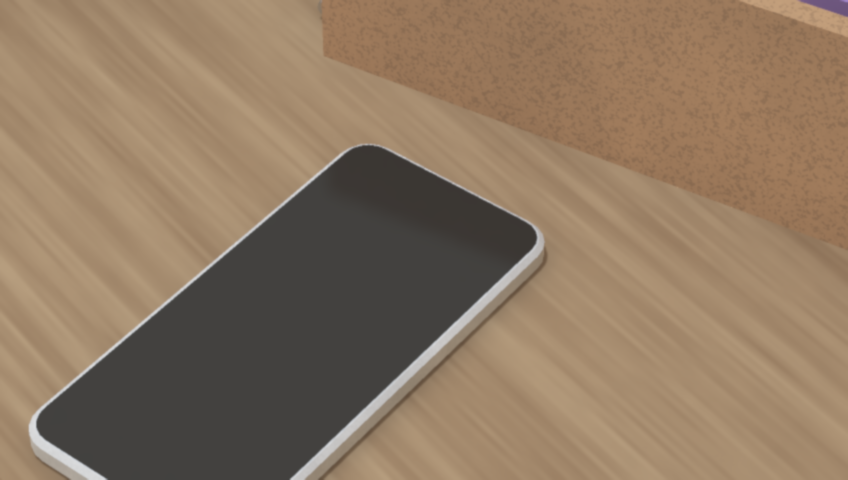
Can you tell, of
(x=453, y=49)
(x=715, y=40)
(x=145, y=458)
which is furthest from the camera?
(x=453, y=49)

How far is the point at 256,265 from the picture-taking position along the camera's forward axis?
2.219 feet

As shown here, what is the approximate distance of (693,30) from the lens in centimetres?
67.1

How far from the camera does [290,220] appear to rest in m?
0.690

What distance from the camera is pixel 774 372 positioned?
2.161 feet

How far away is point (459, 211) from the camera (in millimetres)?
692

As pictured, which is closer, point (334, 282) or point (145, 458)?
point (145, 458)

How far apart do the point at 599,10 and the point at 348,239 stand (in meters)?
0.097

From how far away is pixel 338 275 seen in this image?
67.4 centimetres

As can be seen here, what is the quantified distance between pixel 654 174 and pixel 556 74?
0.137ft

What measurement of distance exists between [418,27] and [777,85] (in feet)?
0.385

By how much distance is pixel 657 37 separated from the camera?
67.9 cm

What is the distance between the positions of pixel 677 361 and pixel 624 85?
3.42 inches

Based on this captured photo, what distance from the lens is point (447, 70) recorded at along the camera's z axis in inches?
28.78

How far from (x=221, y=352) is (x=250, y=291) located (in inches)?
0.95

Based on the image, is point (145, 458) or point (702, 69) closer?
point (145, 458)

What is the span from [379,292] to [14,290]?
0.342 ft

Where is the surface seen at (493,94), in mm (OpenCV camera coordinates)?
(21, -44, 727)

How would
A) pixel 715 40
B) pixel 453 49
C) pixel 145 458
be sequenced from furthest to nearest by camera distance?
pixel 453 49 → pixel 715 40 → pixel 145 458

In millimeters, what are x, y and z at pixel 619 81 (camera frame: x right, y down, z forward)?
(57, -46, 697)

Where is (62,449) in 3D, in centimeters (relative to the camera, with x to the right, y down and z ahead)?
(-9.4, 5.5, 62.7)

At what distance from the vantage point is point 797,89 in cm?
66.5
